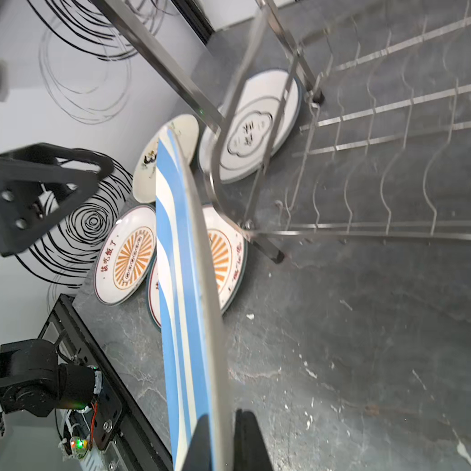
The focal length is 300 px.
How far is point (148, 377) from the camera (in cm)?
45.0
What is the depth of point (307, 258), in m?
0.355
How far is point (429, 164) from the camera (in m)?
0.305
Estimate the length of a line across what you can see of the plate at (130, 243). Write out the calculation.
Physical span ≈ 19.4 cm
Opposite edges: (106, 304), (148, 206)
Span in pixels = √((148 − 106)² + (304 − 206)²) = 107 px
